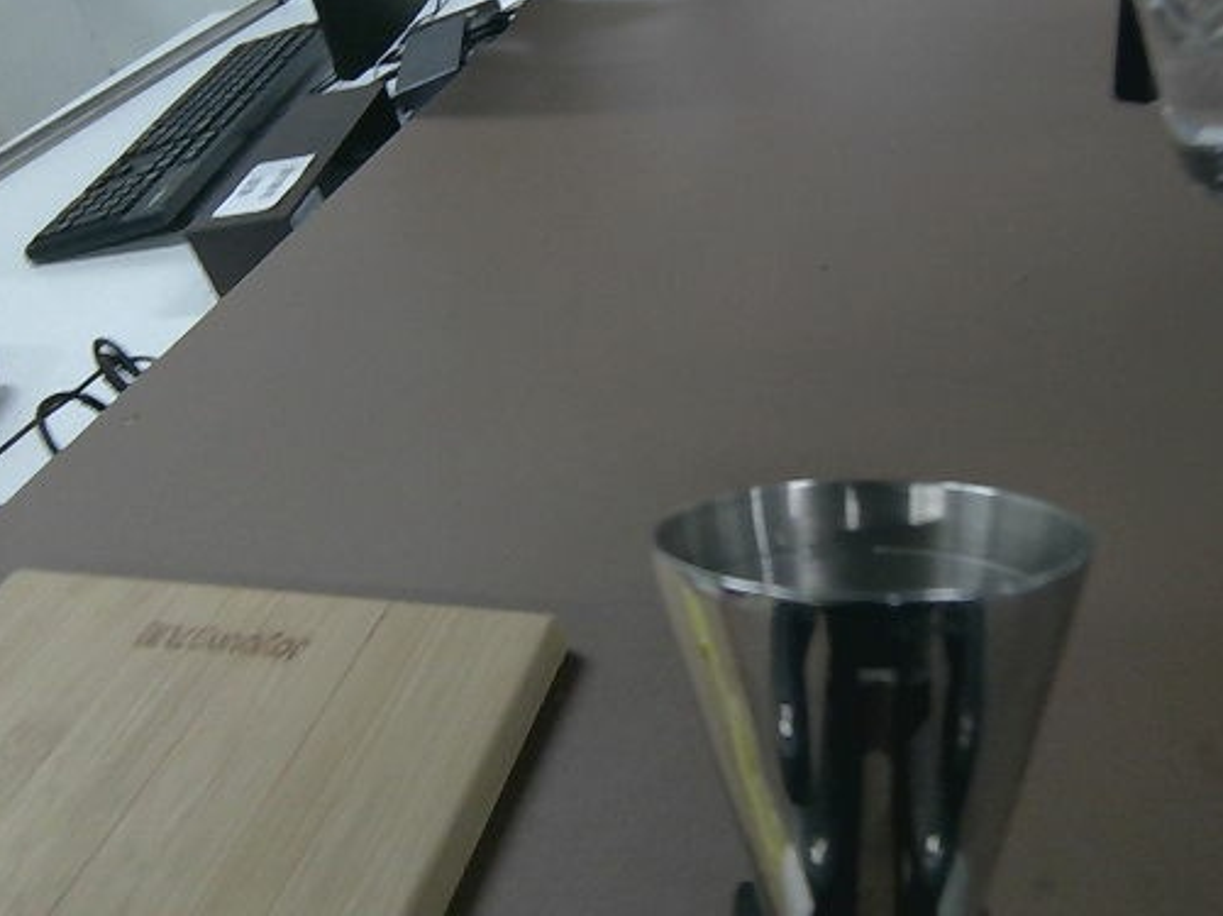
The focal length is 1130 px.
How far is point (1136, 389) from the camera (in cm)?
43.5
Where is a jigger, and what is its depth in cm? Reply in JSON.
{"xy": [867, 624], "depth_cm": 10.7}
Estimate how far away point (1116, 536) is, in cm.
37.8
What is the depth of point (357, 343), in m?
0.570
